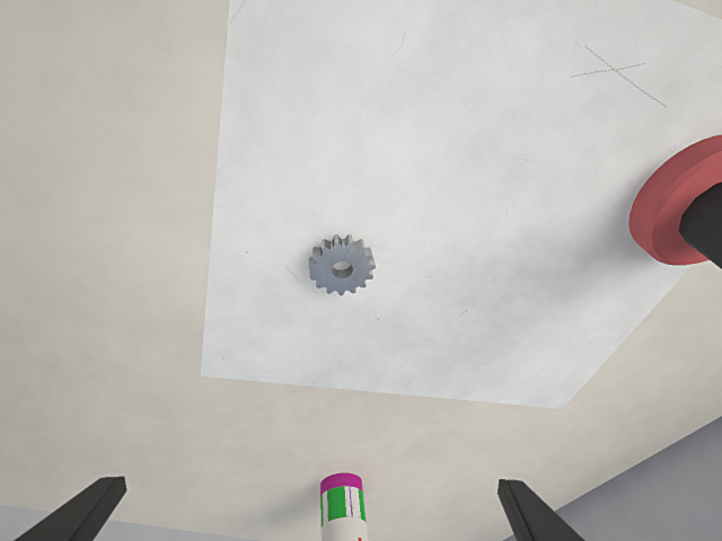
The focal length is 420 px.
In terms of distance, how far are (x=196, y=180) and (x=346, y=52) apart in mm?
111

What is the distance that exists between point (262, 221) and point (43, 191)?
12.3cm

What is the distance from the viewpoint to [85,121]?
8.60 inches

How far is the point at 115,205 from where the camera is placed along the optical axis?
0.248 m

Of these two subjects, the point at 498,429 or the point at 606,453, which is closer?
the point at 498,429

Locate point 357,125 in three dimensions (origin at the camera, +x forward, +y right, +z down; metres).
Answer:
(0.234, -0.002, -0.081)

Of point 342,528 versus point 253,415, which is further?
point 342,528

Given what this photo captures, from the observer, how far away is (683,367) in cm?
40.8

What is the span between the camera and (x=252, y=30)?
0.660 feet

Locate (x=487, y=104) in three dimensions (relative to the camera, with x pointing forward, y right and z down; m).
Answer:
(0.234, 0.071, -0.093)

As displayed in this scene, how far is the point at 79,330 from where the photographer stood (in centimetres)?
30.4

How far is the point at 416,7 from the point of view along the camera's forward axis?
0.202m

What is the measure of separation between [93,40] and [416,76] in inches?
6.24

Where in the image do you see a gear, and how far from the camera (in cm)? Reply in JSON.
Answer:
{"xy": [339, 254], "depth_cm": 27.3}

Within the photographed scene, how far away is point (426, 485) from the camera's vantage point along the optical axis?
50.3cm

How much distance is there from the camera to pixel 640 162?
26.6cm

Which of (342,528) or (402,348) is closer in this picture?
(402,348)

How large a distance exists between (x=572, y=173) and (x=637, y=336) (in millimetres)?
196
